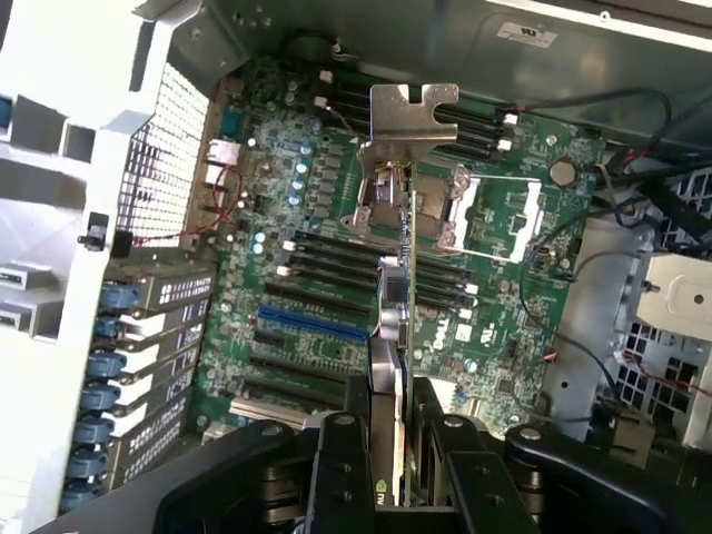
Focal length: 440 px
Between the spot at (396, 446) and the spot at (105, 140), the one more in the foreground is the spot at (396, 446).
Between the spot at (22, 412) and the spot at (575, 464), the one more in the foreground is the spot at (575, 464).
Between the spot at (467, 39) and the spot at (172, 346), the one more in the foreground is the spot at (467, 39).
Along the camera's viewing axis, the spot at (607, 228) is 359 mm out.
